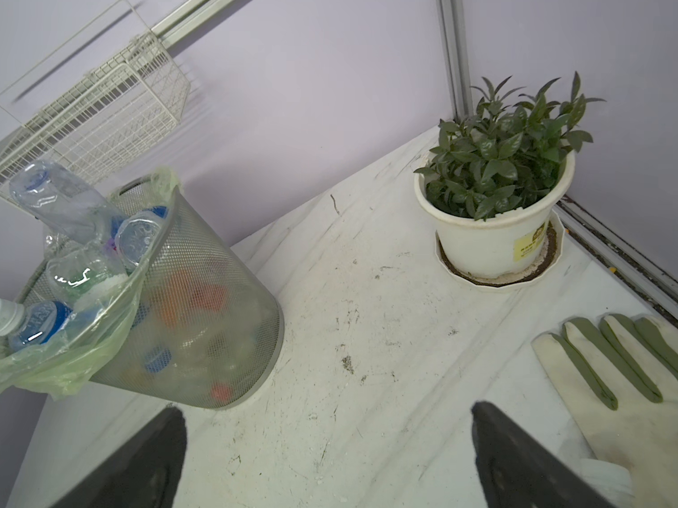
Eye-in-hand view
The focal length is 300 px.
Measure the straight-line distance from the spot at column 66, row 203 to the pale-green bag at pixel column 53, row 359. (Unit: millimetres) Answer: approx. 147 mm
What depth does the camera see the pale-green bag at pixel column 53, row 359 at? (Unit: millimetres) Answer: approx. 261 mm
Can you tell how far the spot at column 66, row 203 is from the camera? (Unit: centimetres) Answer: approx. 30.2 cm
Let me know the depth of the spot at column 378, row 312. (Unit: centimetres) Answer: approx. 48.2 cm
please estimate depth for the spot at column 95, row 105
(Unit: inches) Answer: approx. 18.8 in
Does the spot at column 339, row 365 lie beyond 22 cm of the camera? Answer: yes
